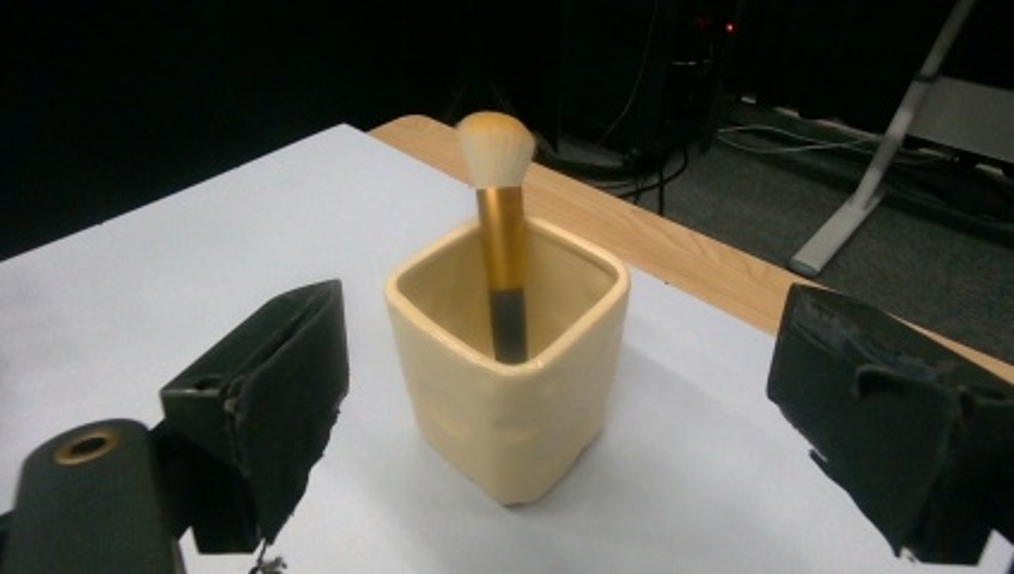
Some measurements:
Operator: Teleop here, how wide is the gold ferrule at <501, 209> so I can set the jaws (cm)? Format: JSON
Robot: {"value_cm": 1.9}
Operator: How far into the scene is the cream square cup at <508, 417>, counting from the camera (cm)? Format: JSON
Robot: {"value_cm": 19.3}
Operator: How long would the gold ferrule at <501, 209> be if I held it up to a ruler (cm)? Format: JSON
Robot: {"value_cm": 4.3}
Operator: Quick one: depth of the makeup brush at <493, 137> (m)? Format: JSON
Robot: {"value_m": 0.219}
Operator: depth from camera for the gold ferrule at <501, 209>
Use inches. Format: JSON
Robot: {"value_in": 9.0}
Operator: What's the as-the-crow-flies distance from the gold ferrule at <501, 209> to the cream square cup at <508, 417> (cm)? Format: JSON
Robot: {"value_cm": 9.0}
